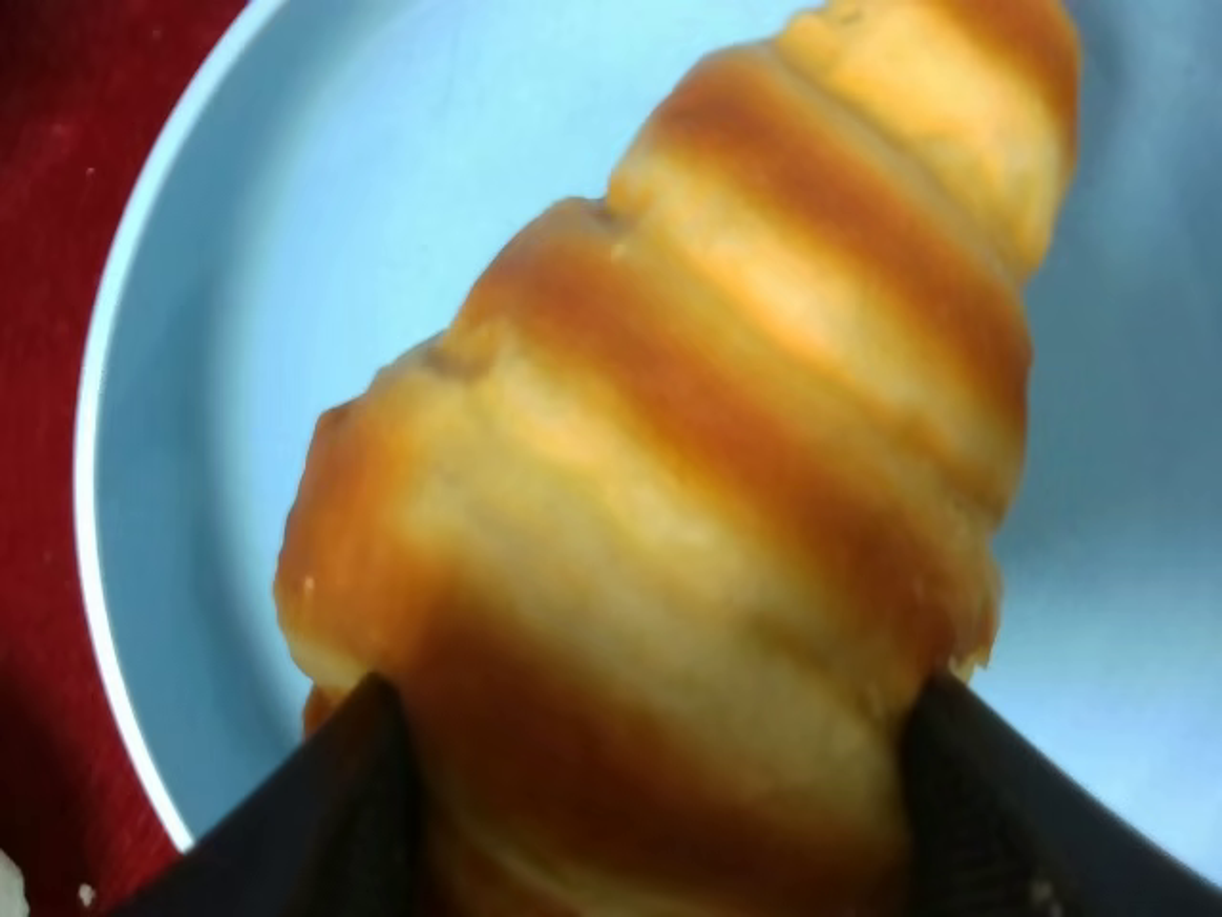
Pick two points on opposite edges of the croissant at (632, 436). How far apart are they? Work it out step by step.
Physical size: about 6.4 cm
Edges: (365, 392), (1011, 500)
Size in pixels = sqrt((1011 - 365)^2 + (500 - 392)^2) = 655 px
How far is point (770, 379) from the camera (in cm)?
10.4
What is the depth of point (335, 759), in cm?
9.0
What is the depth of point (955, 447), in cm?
10.8
